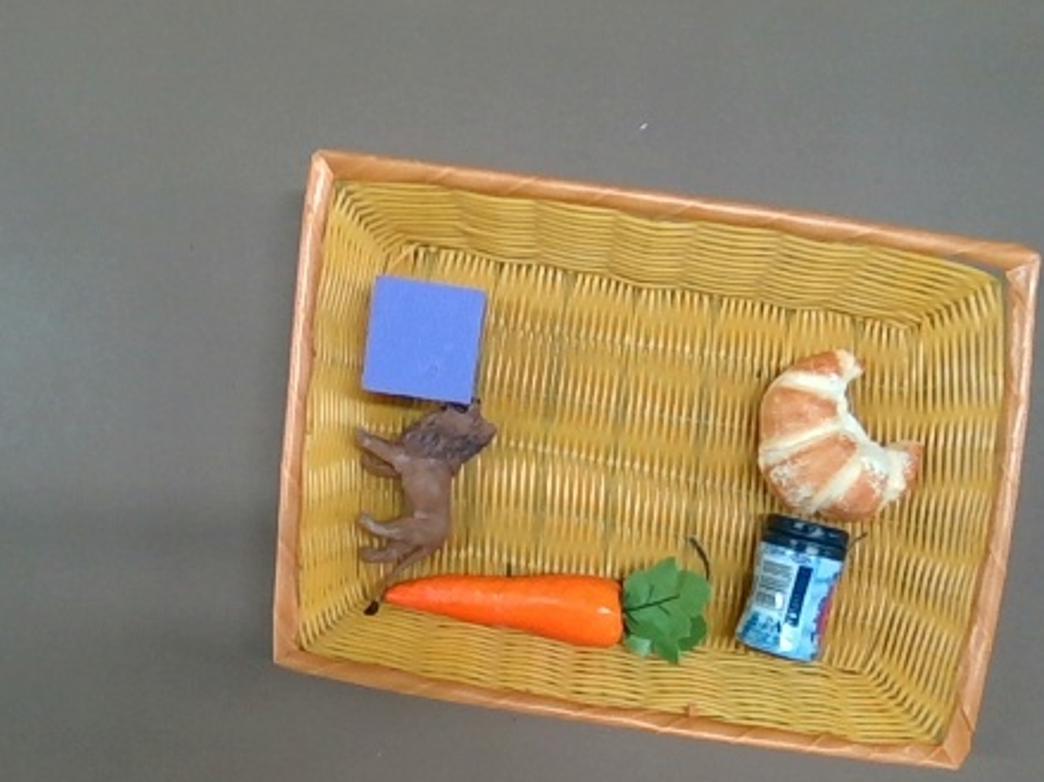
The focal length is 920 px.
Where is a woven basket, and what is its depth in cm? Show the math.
Position in the image: (645, 312)
Endpoints: (290, 413), (1013, 509)
Apparent span = sqrt((1013 - 290)**2 + (509 - 413)**2) = 729 px
Physical span ~ 39.1 cm
Depth = focal length * physical span / apparent span = 920 * 39.1 / 729 = 49.3 cm
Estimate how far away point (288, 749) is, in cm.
57.8
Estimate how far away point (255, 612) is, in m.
0.572
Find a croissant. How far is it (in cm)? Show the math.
Position in the image: (826, 467)
Endpoints: (780, 377), (876, 509)
Apparent span = sqrt((876 - 780)**2 + (509 - 377)**2) = 163 px
Physical span ~ 9.1 cm
Depth = focal length * physical span / apparent span = 920 * 9.1 / 163 = 51.4 cm
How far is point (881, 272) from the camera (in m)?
0.496
